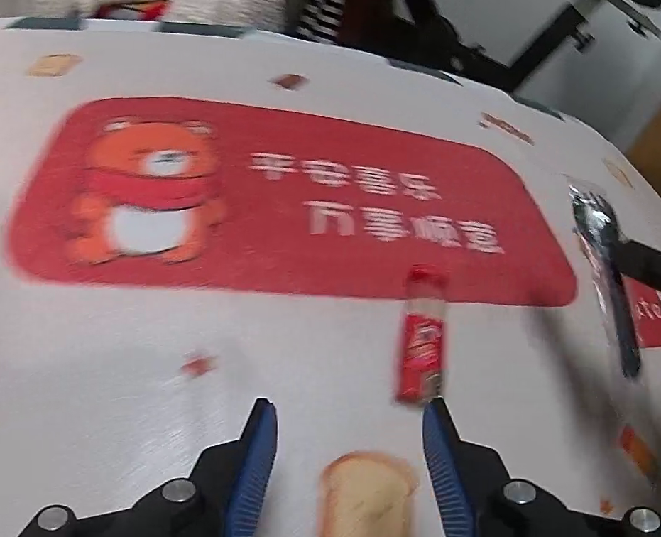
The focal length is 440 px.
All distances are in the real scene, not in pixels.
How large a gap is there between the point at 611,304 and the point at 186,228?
226 mm

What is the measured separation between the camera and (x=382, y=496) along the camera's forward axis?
164mm

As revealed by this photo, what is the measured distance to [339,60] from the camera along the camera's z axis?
43.6cm

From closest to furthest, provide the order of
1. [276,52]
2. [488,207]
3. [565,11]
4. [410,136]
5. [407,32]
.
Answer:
[488,207] < [410,136] < [276,52] < [565,11] < [407,32]

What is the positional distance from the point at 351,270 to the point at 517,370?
0.110 m

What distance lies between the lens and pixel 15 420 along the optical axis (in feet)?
0.457

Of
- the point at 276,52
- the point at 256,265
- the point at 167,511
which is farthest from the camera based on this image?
the point at 276,52

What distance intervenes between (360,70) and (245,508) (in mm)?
436

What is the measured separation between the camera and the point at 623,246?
185 millimetres

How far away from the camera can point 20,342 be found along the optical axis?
0.527 feet

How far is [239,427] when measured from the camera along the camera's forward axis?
0.169m

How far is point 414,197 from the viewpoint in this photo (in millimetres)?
302

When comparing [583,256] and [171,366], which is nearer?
[171,366]

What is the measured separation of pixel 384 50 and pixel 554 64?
1.645 feet

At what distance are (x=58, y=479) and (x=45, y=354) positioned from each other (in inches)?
2.23

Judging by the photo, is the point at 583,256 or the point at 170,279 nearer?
the point at 170,279

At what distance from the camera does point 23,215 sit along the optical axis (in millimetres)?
203

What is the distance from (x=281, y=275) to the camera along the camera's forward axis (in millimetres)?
225

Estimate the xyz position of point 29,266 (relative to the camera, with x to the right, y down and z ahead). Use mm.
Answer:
(-154, -3, 186)

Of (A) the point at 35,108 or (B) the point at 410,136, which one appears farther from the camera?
(B) the point at 410,136

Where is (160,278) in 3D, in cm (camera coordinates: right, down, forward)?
(-8.4, 0.4, 20.4)

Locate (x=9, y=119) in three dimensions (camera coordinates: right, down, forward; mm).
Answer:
(-240, -115, 248)

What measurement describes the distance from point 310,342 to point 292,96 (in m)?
0.236
